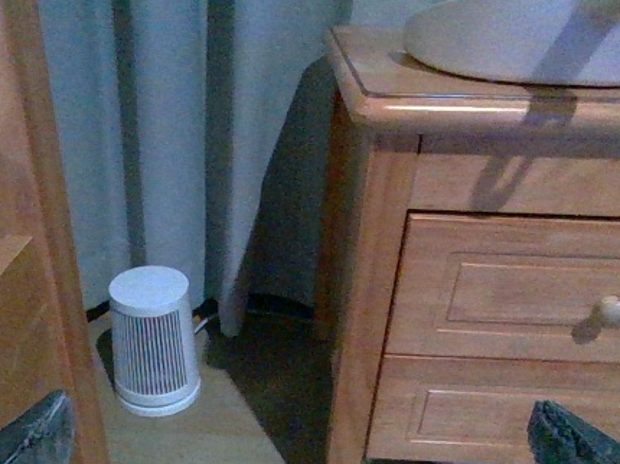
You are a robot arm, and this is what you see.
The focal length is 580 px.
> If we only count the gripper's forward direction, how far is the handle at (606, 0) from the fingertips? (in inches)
Approx. 14.5 inches.
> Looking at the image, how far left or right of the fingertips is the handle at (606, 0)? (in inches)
Roughly 9.5 inches right for the handle at (606, 0).
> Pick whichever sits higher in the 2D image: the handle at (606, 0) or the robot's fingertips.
In the 2D image, the handle at (606, 0) appears higher than the robot's fingertips.
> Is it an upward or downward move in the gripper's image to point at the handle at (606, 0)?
Up, in the image.
